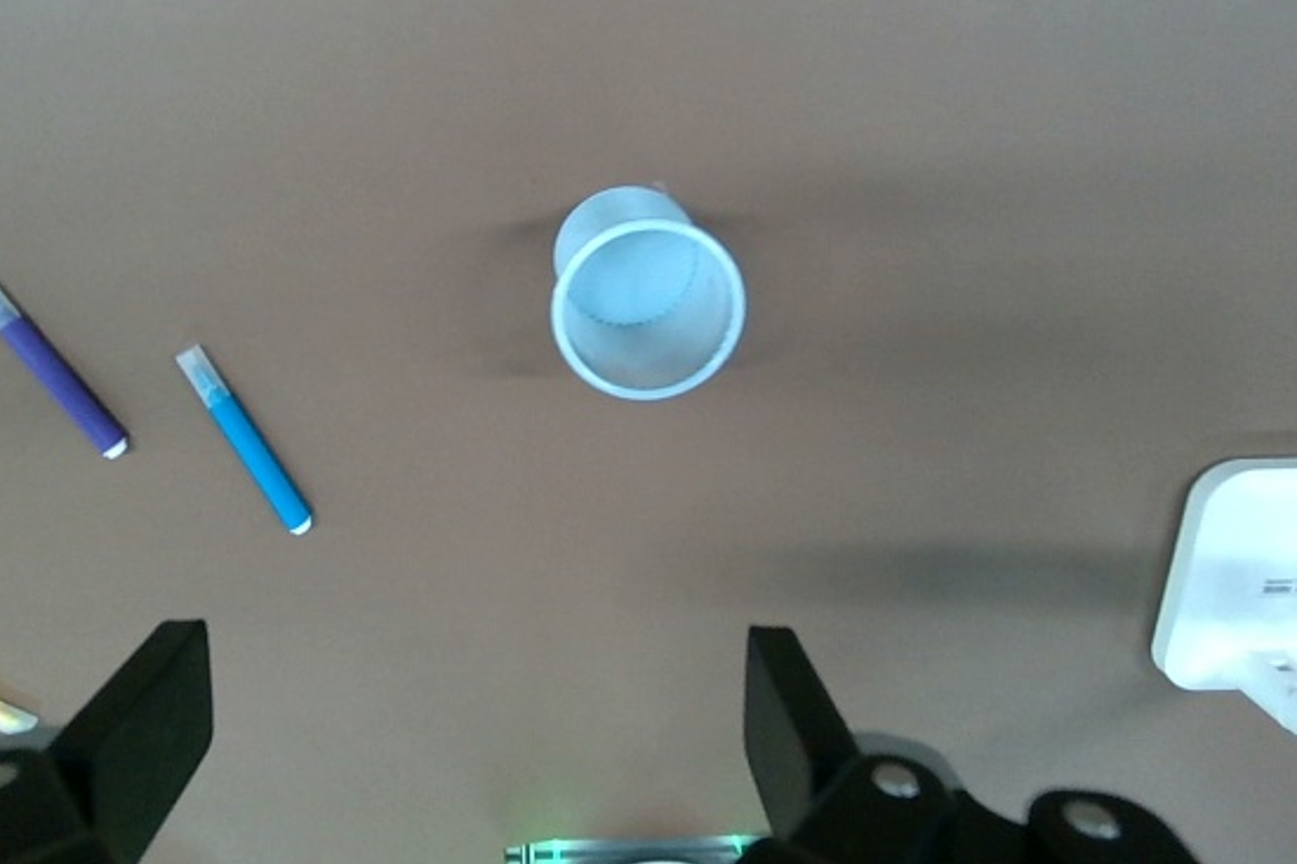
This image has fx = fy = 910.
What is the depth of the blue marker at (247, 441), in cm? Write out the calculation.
True size ≈ 13.3 cm
Opposite edges: (186, 349), (307, 531)
Size in the image = √((307 − 186)² + (531 − 349)²) = 219 px
Depth = focal length × true size ÷ size in the image = 910 × 13.3 ÷ 219 = 55.3 cm
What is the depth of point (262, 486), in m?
0.56
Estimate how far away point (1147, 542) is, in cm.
59.2
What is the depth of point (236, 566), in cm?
57.9
